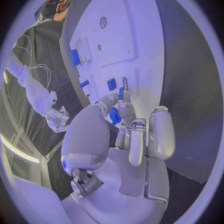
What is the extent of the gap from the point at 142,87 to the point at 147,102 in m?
0.029

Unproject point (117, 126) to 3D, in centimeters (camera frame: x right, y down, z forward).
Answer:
(2.0, 4.8, 27.8)

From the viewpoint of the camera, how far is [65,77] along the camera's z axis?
877mm

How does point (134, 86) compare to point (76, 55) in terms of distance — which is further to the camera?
point (76, 55)

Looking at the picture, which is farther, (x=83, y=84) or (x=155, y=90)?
(x=83, y=84)

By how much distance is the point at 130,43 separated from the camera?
8.3 centimetres

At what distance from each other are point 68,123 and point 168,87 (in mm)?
1305

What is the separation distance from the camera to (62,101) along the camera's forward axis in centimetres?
91.2

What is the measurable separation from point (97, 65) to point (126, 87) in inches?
4.54

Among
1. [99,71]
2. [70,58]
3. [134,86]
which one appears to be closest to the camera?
[134,86]

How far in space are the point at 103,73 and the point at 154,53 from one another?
143mm

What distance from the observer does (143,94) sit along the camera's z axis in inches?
4.83

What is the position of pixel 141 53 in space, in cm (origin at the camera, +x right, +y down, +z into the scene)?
(4.9, -8.1, 8.2)

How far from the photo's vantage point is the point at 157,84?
0.092 meters

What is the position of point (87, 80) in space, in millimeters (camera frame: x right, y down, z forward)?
(-117, -119, 258)

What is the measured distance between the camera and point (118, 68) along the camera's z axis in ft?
0.427

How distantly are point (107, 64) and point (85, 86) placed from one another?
0.711ft

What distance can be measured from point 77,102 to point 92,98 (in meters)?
0.988

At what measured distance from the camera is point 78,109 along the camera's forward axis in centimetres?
112.4

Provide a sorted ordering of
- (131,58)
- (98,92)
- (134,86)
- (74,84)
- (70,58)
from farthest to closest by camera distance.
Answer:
1. (74,84)
2. (70,58)
3. (98,92)
4. (134,86)
5. (131,58)

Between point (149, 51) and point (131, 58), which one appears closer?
point (149, 51)

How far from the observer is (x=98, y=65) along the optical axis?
6.76 inches

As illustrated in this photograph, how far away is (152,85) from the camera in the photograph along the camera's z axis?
100 mm
